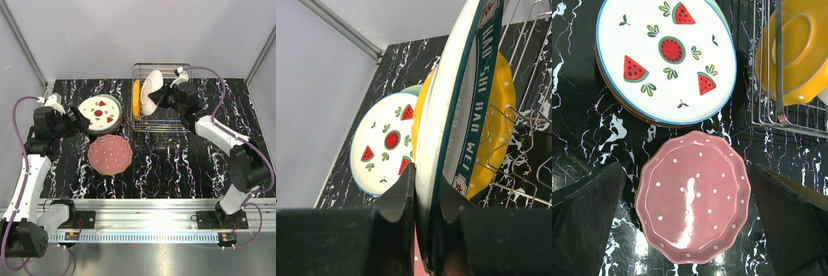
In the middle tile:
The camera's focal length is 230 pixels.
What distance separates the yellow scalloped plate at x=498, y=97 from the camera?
About 12 in.
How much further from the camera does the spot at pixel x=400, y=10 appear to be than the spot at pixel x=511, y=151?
About 8 in.
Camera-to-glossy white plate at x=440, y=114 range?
About 3 in.
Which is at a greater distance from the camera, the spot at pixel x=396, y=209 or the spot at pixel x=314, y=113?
The spot at pixel x=314, y=113.
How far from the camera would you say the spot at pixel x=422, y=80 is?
About 22 in.
